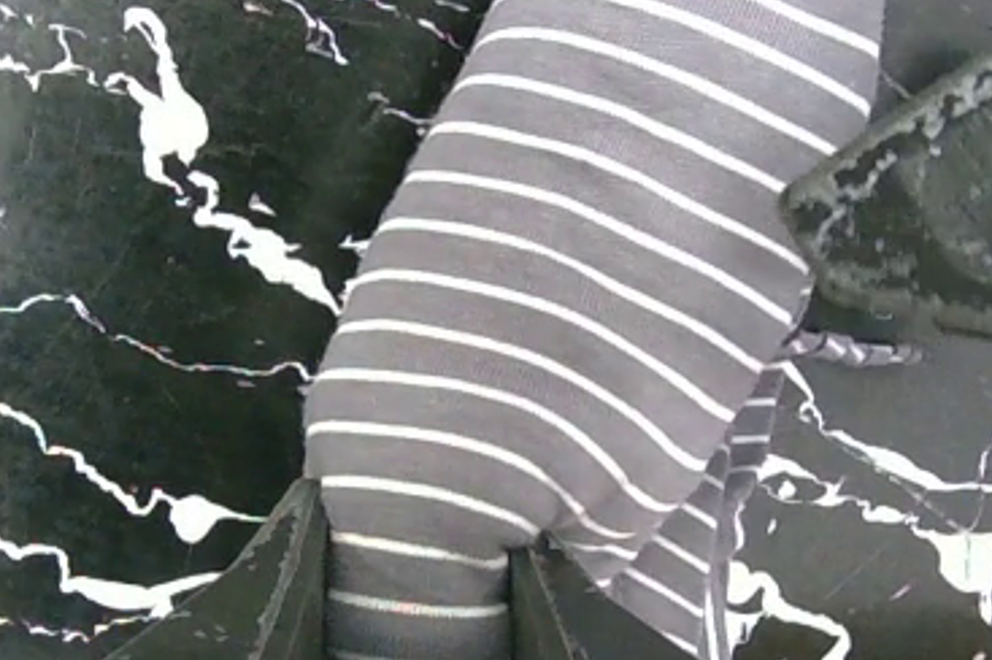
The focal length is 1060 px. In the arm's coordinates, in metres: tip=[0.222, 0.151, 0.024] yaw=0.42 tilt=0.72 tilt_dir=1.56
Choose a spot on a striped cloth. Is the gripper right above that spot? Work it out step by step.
Striped cloth: pixel (574, 307)
Where the gripper would land: (419, 525)
Gap right in the picture: about 0.010 m
Gap up in the picture: about 0.034 m
Picture right, in the arm's axes = (cos(yaw), sin(yaw)) = (cos(0.42), sin(0.42)) = (0.913, 0.408)
Picture up, in the arm's axes = (-sin(yaw), cos(yaw)) = (-0.408, 0.913)
Move = gap right * picture right + gap up * picture up = 0.010 * (0.913, 0.408) + 0.034 * (-0.408, 0.913) = (-0.005, 0.035) m
Target = tip + move = (0.222, 0.151) + (-0.005, 0.035) = (0.217, 0.186) m
Distance to move = sqrt((-0.005)^2 + 0.035^2) = 0.035 m
Lined up (within 0.02 m)? 0.035 >= 0.02, so no
